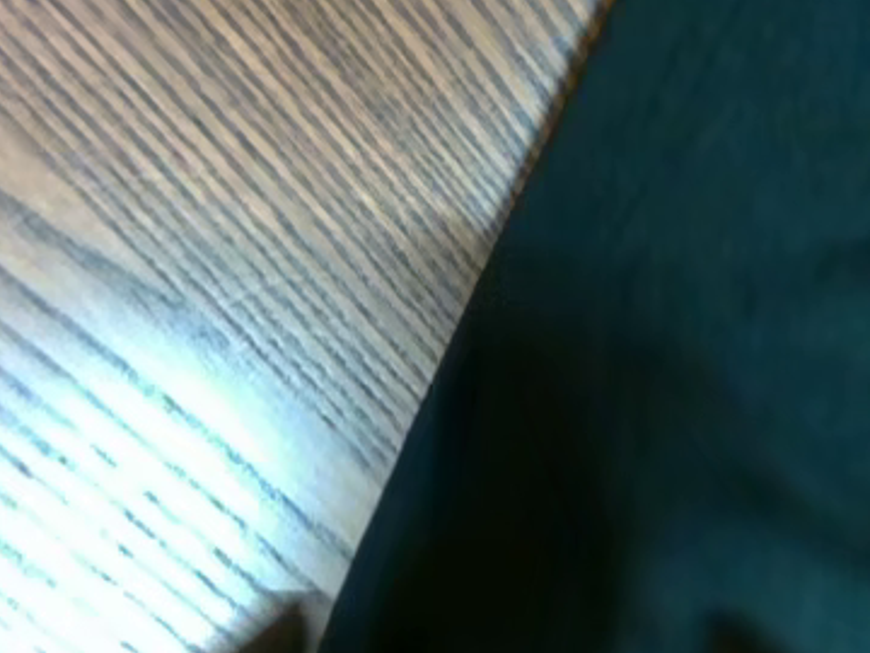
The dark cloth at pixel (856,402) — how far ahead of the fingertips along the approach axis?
5.8 centimeters
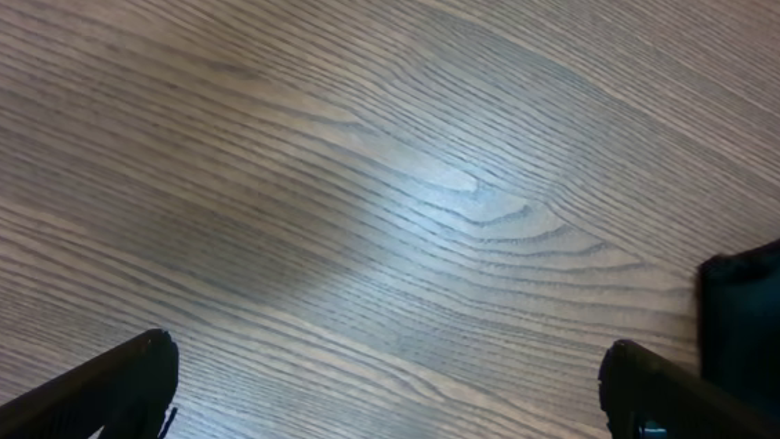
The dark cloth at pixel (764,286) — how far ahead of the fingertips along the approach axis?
19.1 centimeters
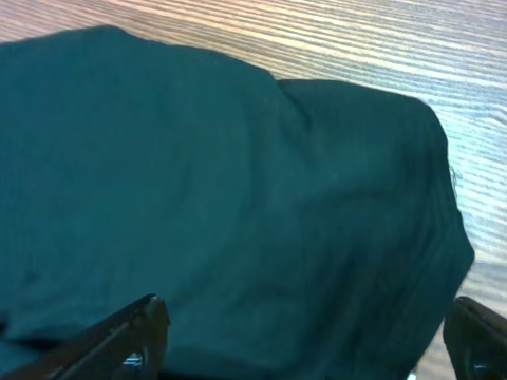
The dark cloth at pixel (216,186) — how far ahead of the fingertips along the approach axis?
14.6 centimeters
